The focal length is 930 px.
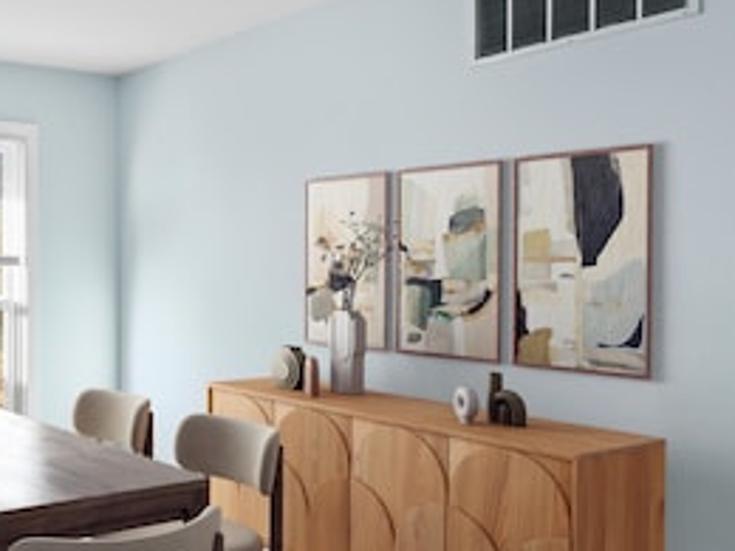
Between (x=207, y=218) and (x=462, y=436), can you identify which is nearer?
(x=462, y=436)

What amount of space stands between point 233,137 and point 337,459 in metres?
2.07

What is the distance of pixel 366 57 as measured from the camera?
417cm

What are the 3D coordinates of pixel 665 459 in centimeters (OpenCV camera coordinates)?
(90, 57, 315)

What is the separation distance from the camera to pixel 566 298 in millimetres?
3395

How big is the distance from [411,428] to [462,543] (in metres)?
0.40

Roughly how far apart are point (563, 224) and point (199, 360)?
2.43 meters

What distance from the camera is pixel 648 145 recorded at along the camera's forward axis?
321cm

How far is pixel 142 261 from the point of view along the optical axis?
219 inches

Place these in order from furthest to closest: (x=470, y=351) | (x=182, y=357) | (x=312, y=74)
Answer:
(x=182, y=357)
(x=312, y=74)
(x=470, y=351)

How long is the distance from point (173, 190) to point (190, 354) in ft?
3.15

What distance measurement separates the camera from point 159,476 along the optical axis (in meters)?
2.51

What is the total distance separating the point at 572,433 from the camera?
3.17 metres

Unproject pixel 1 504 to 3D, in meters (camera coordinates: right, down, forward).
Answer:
(-0.89, 0.56, 2.14)

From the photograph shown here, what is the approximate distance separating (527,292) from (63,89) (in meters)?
3.40

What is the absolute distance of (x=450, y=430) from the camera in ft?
10.3

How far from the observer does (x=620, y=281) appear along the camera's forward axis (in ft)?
10.7

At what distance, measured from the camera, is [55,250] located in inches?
217

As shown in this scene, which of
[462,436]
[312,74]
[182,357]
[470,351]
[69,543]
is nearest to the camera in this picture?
[69,543]

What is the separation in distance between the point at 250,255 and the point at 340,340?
1.10 metres

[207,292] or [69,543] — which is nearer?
[69,543]

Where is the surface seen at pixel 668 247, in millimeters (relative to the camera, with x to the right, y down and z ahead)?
(917, -90, 3171)

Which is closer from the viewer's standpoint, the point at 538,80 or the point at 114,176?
the point at 538,80
